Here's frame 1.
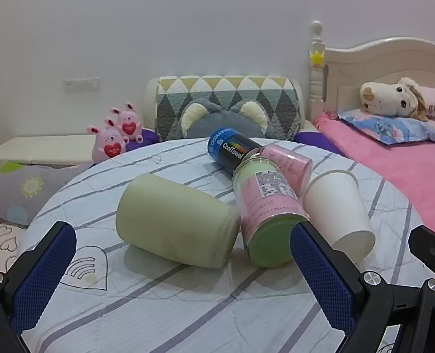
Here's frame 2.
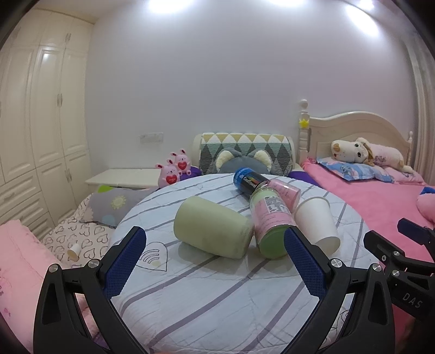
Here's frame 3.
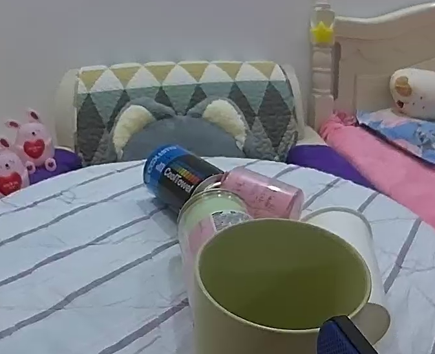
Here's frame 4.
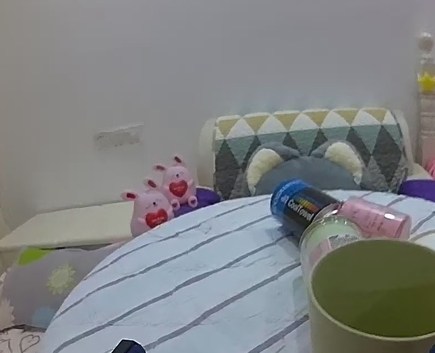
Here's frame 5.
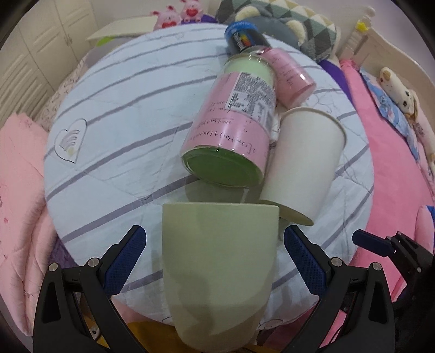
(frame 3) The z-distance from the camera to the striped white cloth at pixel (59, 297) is 0.282m.
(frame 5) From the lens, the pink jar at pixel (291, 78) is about 0.153m away.
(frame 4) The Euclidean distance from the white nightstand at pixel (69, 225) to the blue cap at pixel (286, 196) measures 1.259m.
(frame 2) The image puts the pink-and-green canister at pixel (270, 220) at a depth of 0.217m.
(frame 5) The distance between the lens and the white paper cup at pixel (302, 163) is 0.109m.
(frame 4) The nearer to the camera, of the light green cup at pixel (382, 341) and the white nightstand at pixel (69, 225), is the light green cup.
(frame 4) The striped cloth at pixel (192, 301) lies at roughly 0.313m from the camera.
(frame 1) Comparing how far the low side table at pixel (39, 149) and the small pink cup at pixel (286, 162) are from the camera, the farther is the low side table.
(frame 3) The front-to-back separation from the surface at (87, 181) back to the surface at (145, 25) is 0.719m.
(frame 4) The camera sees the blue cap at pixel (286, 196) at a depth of 0.410m.
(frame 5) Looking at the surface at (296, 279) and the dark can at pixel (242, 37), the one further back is the dark can at pixel (242, 37).
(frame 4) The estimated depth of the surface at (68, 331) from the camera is 0.289m.
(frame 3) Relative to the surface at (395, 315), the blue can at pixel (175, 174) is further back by 0.130m.
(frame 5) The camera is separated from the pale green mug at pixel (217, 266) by 0.070m.
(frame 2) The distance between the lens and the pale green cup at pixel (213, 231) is 0.213m.
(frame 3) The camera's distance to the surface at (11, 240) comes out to 0.359m.
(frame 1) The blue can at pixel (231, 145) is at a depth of 0.400m.
